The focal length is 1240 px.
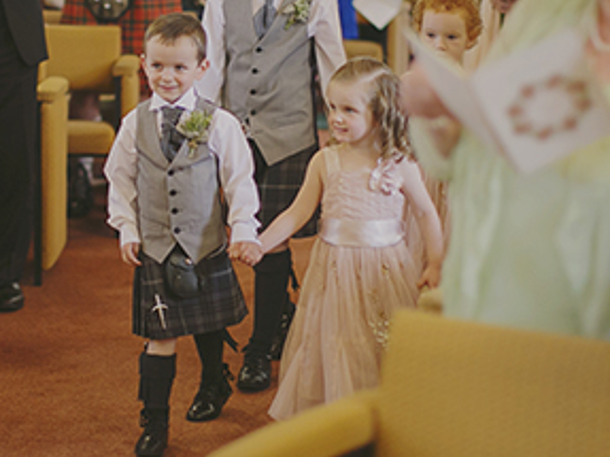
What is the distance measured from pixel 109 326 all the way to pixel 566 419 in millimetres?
2942

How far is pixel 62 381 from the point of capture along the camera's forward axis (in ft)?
12.4

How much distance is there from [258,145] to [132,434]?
0.94m

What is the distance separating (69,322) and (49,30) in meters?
1.65

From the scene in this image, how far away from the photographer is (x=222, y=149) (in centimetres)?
318

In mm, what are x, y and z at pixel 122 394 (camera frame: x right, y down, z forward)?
(-544, 494, 3699)

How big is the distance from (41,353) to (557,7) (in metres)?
2.68

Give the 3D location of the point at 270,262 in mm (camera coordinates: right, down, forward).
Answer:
(-101, 100, 3688)

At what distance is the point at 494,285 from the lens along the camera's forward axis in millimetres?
1749

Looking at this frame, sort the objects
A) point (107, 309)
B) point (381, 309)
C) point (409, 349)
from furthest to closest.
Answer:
point (107, 309), point (381, 309), point (409, 349)

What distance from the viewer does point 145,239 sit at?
10.4 feet

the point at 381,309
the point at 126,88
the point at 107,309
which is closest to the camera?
the point at 381,309

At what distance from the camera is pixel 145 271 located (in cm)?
316

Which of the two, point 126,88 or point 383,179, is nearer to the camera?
point 383,179

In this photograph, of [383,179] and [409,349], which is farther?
[383,179]

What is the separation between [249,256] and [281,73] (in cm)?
88

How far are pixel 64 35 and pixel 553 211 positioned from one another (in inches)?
163

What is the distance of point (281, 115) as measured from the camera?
3.72 m

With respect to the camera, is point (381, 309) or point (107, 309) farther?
point (107, 309)

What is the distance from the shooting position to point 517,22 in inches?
69.9

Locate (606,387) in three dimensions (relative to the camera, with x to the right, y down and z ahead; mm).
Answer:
(364, 192, 1569)

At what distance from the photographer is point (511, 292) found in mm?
1738

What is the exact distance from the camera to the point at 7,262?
4499 millimetres
